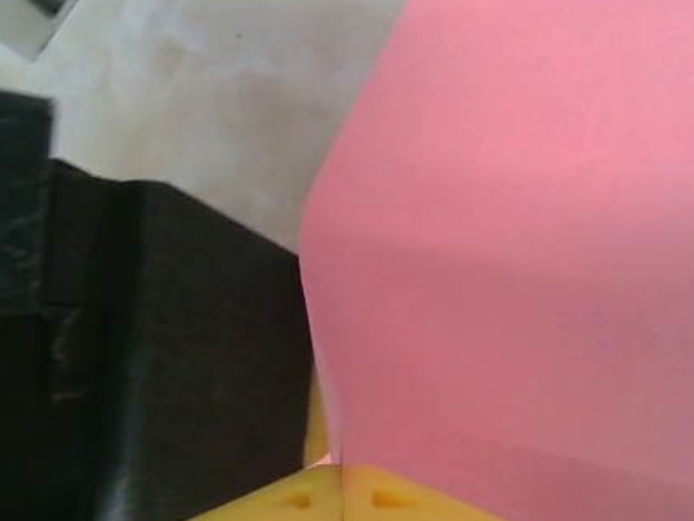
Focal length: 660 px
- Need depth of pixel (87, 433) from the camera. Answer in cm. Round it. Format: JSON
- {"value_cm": 10}
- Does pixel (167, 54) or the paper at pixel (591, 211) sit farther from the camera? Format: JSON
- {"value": "pixel (167, 54)"}
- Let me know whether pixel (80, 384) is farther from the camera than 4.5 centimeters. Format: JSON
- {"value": true}
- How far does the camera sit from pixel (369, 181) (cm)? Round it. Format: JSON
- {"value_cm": 16}
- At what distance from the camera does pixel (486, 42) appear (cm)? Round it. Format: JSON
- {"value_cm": 15}
